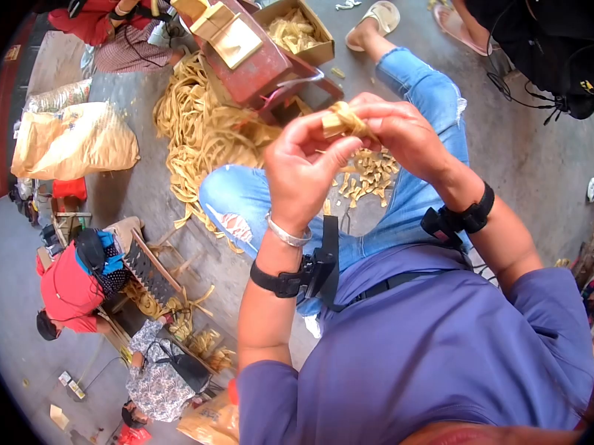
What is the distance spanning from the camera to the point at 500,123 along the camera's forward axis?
1.791ft

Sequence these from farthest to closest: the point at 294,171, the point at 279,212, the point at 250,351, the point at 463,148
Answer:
the point at 463,148 > the point at 250,351 > the point at 279,212 > the point at 294,171

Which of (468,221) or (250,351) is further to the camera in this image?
(250,351)

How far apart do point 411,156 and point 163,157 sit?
1.121 meters

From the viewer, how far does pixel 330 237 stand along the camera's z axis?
0.440m

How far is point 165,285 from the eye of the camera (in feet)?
2.673

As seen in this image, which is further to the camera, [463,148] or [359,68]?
[359,68]

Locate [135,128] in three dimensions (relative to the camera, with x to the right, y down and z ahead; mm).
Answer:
(-919, -521, 968)

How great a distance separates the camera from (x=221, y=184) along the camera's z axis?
0.373 m

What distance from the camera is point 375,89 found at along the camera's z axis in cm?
64.8

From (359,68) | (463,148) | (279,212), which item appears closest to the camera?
(279,212)

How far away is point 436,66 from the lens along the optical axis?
536 mm

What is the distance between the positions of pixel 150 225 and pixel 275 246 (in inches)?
49.46

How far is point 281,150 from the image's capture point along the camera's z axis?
0.204 metres

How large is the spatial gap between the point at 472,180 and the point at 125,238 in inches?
55.88

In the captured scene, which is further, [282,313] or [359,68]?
[359,68]

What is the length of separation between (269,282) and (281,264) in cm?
3.0

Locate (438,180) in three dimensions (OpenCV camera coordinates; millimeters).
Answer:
(157, -46, 215)

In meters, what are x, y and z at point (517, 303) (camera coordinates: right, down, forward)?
(0.243, 0.094, 0.150)

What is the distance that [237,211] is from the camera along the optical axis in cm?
37.5

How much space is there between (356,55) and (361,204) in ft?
1.814

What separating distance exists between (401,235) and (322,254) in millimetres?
163

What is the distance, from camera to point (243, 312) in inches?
11.15
